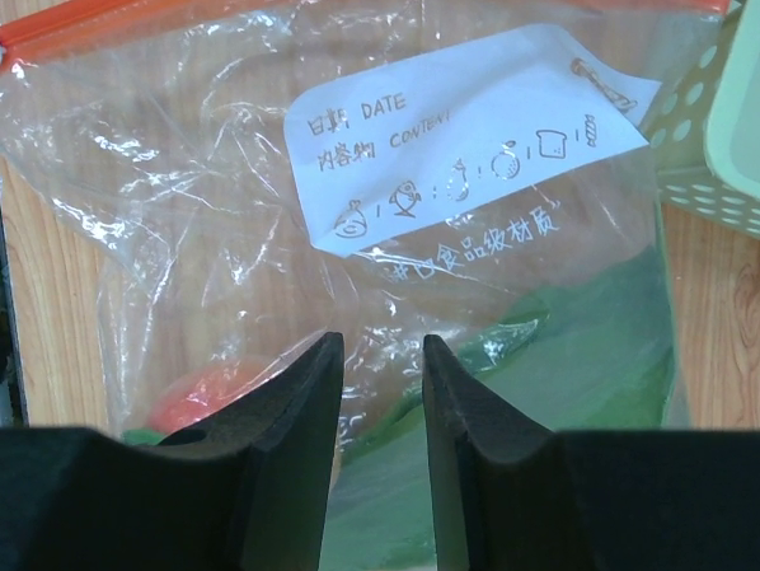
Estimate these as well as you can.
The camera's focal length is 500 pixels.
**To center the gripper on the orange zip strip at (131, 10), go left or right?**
For the orange zip strip at (131, 10), it's left.

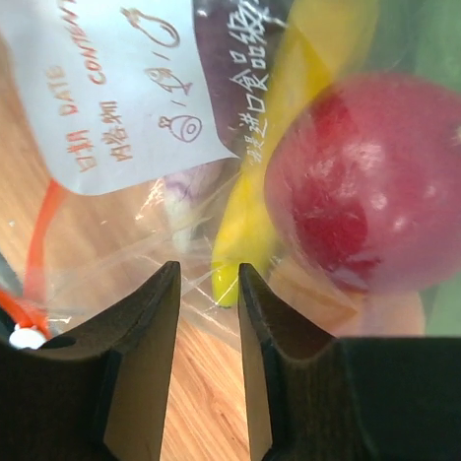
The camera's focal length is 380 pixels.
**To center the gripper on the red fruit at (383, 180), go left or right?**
For the red fruit at (383, 180), it's right.

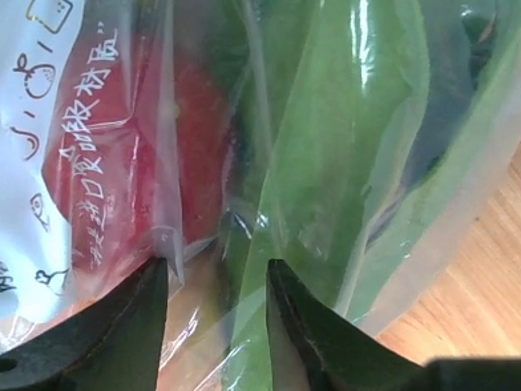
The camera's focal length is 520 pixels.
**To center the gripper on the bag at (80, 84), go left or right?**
For the bag at (80, 84), it's left.

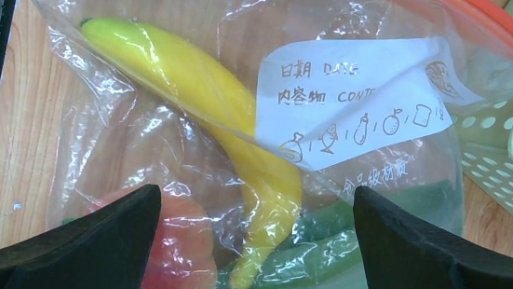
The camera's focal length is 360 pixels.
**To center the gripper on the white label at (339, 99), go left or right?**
For the white label at (339, 99), it's right.

